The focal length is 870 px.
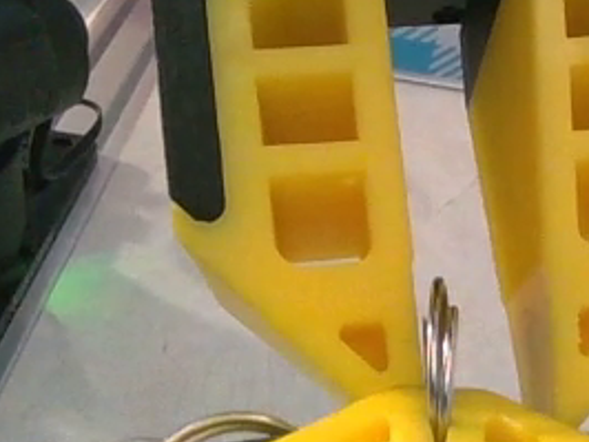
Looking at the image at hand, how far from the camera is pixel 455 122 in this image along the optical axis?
1.800ft

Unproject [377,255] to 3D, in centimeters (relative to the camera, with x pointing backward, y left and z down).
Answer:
(-9.8, -0.9, 0.4)

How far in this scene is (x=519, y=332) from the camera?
116 millimetres

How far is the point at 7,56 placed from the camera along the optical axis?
0.316m

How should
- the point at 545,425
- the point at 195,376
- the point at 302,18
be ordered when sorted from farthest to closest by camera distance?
the point at 195,376
the point at 302,18
the point at 545,425

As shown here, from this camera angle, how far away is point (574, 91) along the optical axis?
0.323 feet

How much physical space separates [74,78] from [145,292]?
111mm

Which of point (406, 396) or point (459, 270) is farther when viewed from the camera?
point (459, 270)

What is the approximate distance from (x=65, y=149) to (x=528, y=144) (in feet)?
1.301

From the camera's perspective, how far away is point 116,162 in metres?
0.483

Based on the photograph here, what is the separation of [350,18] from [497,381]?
32.0cm

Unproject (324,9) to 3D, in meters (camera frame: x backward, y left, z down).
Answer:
(-0.102, -0.004, -0.025)

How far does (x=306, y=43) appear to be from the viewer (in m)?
0.106

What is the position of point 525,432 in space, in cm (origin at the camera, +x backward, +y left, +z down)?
(-8.0, -2.1, 1.9)

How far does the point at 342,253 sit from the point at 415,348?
0.053 ft

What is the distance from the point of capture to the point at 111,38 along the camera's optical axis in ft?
1.903

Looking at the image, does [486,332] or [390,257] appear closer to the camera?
[390,257]

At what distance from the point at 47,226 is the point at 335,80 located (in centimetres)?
35.1

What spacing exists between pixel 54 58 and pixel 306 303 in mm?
261

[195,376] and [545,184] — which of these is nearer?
[545,184]

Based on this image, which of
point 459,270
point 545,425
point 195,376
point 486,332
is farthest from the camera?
point 459,270

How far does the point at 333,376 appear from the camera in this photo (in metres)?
0.099

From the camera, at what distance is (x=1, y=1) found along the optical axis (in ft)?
1.045
